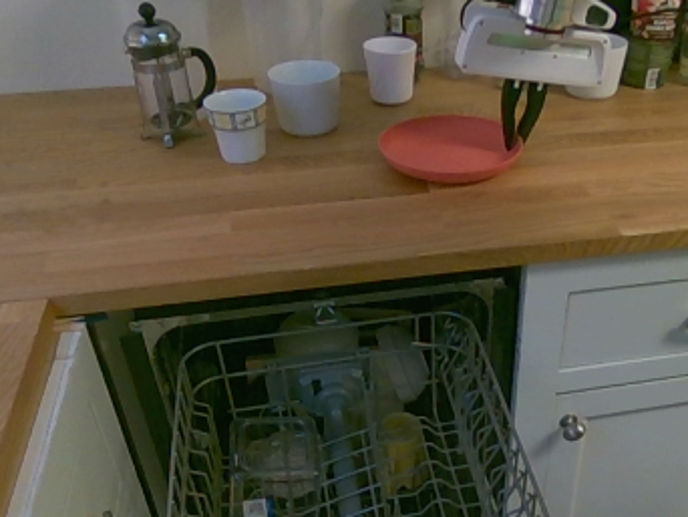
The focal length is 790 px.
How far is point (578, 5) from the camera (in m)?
0.955
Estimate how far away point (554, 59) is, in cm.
101.3
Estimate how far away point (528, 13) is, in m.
0.959
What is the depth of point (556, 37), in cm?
99.6
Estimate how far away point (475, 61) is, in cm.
99.7
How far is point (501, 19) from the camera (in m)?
0.971
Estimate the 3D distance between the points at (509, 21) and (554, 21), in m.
0.055
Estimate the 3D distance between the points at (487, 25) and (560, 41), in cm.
9.9
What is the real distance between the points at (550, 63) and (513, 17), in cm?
7.8
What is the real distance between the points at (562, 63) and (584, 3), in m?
0.081
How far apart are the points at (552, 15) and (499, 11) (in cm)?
6.8
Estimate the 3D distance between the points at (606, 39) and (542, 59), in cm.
8.4
